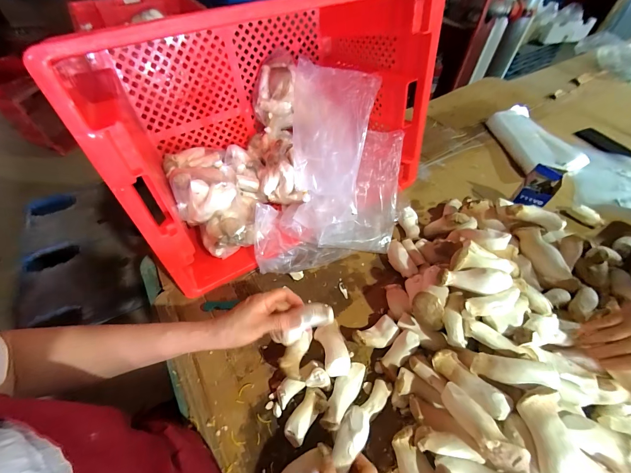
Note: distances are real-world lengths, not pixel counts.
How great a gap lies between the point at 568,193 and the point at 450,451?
765 millimetres

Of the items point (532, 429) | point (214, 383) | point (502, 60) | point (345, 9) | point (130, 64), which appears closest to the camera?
point (532, 429)

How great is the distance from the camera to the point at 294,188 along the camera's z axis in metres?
0.656

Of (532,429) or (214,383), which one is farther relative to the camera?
(214,383)

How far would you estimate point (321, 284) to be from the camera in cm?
59.5

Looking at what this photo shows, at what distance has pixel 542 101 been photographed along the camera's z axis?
108.4cm

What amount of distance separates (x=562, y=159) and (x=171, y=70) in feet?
3.522

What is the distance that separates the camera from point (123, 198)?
392 mm

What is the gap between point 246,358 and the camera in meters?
0.499

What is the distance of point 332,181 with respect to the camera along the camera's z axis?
588mm

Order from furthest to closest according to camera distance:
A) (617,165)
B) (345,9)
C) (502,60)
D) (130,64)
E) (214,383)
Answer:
(502,60) → (617,165) → (345,9) → (130,64) → (214,383)

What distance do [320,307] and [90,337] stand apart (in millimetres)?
286

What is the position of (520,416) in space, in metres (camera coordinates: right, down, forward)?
(0.260, 0.229, 0.357)

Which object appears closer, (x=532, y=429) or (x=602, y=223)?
(x=532, y=429)

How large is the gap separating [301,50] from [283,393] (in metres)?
0.783

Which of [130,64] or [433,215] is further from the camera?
[433,215]

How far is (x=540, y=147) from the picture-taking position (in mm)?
870

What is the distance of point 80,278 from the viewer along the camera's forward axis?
4.826 feet

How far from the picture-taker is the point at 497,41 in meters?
1.791

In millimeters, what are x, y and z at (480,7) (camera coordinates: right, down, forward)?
(1045, -1454, 1778)

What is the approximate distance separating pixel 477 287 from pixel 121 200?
21.53 inches

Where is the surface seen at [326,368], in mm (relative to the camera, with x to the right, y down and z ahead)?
(17, 209, 443)

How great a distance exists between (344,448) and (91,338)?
0.342 metres
